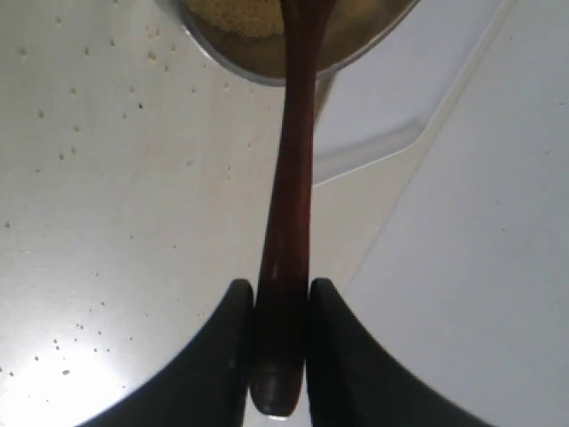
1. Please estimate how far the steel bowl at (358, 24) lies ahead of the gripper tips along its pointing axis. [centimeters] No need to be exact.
9 cm.
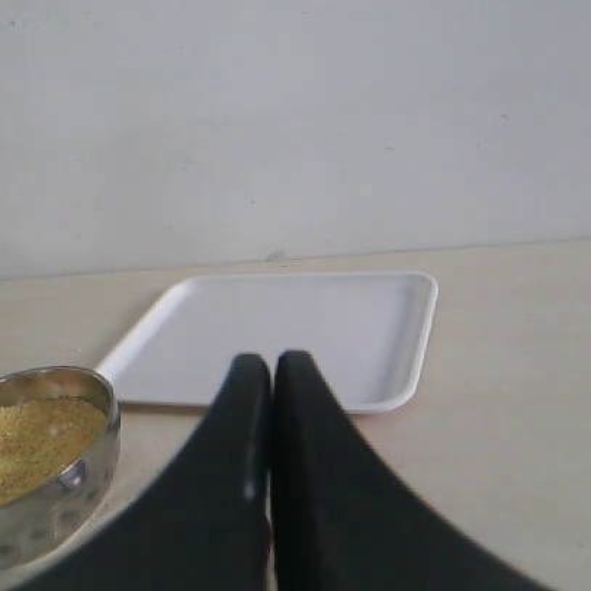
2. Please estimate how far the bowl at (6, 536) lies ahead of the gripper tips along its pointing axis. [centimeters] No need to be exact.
19 cm.
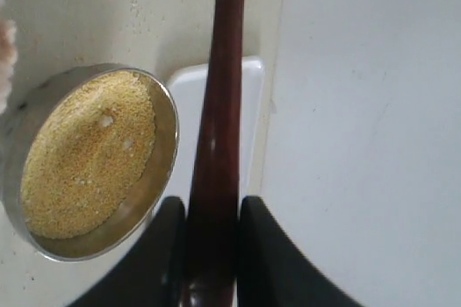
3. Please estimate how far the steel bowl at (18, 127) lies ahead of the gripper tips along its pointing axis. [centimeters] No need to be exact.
14 cm.
